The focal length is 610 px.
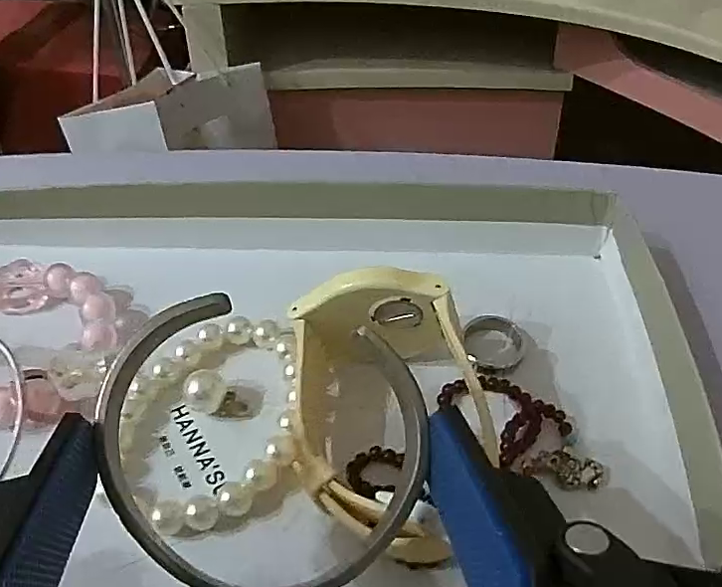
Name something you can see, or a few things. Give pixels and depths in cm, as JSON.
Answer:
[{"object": "card", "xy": [201, 451], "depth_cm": 17.0}, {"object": "tray", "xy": [675, 372], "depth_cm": 16.7}]

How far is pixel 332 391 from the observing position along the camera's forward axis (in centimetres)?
18.1

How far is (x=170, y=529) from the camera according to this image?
0.15 metres

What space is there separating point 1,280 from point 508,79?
0.51m

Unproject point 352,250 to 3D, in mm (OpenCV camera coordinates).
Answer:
(-3, -16, 227)

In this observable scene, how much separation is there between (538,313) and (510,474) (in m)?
0.12

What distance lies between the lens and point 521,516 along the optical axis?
8.7cm

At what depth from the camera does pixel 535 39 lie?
60.6cm

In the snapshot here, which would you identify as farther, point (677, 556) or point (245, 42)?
point (245, 42)

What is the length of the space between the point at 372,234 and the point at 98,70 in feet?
1.40

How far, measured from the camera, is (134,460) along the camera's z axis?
167 millimetres

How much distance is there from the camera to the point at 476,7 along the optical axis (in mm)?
500

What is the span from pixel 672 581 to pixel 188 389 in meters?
0.15

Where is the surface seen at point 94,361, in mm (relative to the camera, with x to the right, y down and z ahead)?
(-85, 23, 185)

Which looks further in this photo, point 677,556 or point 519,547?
point 677,556

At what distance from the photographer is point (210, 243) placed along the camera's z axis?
0.748ft

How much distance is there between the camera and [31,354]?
189mm

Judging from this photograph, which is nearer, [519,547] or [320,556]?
[519,547]
